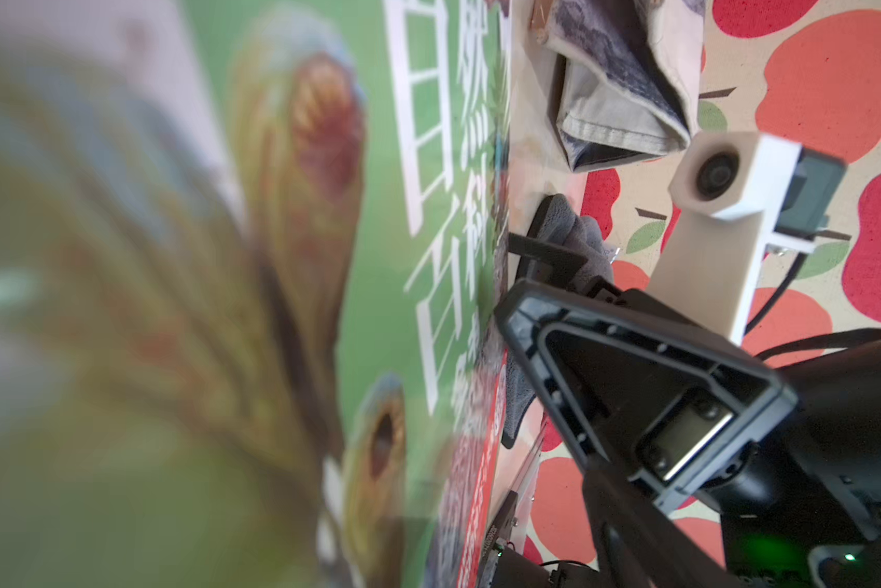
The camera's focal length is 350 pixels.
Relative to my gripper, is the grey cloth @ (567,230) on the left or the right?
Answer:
Right.
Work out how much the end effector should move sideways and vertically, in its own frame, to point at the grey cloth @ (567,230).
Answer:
Right by 126 mm / down by 27 mm.
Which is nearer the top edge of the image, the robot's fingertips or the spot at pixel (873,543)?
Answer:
The robot's fingertips.
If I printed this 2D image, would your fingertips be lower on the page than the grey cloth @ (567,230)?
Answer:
Yes.
